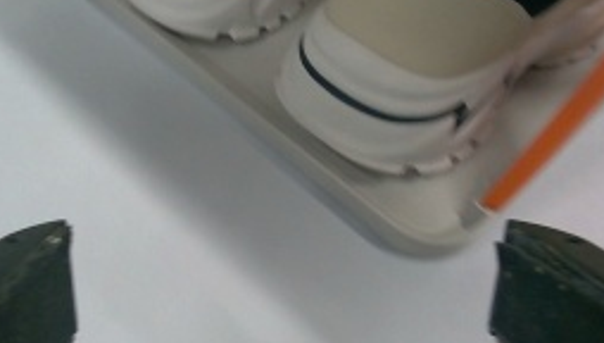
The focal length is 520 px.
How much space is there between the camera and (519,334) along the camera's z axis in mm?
90

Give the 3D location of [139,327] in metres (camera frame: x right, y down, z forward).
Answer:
(-0.055, 0.053, 0.166)

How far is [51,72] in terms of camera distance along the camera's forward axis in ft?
0.77

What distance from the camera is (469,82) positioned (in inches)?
7.19

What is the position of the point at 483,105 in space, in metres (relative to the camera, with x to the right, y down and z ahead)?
(0.064, -0.023, 0.197)

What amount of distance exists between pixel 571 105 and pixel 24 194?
19.7cm

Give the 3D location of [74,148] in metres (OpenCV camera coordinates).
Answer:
(-0.096, -0.010, 0.208)

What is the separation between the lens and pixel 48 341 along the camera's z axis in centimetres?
7.7

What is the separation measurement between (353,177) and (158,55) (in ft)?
0.37

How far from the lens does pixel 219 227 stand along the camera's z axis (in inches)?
7.55

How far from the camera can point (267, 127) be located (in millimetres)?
214

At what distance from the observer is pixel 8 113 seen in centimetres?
21.7

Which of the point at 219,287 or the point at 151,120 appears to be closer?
the point at 219,287

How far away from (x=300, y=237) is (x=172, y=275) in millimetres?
49

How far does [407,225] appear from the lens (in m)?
0.20

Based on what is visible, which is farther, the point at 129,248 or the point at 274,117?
the point at 274,117

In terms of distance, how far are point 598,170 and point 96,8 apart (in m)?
0.24

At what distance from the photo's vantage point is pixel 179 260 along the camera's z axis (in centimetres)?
18.2

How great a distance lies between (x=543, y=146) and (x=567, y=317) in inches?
4.43

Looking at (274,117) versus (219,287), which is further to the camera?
(274,117)

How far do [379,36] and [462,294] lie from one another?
0.09m

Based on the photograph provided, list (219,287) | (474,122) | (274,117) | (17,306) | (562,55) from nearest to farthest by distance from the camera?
(17,306)
(219,287)
(474,122)
(274,117)
(562,55)

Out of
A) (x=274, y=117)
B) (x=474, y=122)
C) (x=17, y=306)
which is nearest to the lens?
(x=17, y=306)
